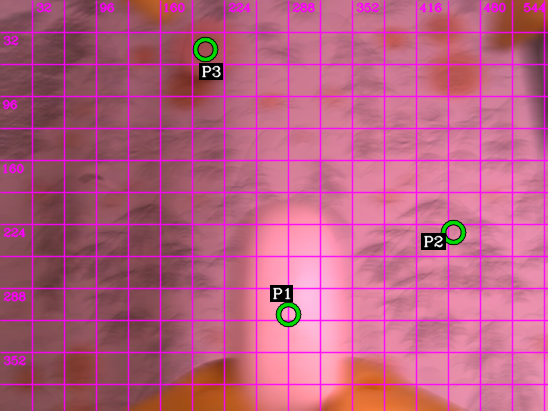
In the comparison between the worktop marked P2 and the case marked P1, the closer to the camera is the case.
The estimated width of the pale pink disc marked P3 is 52 mm.
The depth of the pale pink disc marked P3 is 349 mm.
